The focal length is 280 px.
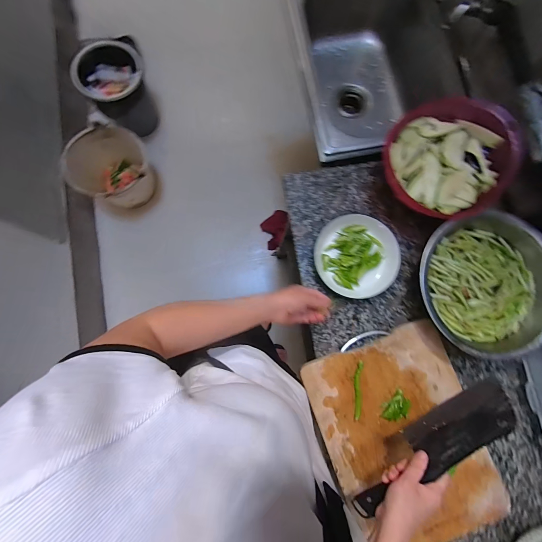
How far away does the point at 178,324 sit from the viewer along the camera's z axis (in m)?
0.371

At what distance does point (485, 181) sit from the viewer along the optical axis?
54.3 cm

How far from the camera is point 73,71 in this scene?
1.034 metres

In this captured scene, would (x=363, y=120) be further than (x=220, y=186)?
No

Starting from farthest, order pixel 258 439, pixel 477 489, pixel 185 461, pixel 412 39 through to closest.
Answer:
pixel 412 39 > pixel 477 489 > pixel 258 439 > pixel 185 461

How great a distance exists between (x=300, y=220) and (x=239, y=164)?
93.8 cm

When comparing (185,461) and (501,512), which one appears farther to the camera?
(501,512)

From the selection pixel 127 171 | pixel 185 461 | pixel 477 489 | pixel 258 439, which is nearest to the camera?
pixel 185 461

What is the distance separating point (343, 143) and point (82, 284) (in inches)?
43.07

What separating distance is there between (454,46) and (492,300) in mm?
619

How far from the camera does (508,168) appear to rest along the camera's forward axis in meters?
0.542

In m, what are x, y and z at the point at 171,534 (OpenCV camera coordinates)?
(-0.047, 0.124, 0.130)

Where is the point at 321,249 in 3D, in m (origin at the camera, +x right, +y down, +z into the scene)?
(0.103, -0.045, 0.566)

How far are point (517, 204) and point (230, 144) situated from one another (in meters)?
1.189

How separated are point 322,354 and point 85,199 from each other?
1.209 metres

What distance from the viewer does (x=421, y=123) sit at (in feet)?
1.855

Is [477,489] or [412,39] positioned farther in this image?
[412,39]

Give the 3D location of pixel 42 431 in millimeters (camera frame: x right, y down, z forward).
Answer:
(-108, 76, 130)

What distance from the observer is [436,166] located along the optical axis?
547mm

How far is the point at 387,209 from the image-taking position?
24.07 inches

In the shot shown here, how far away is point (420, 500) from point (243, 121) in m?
1.495

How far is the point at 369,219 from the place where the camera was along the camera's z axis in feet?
1.885

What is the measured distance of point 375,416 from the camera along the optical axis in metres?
0.536
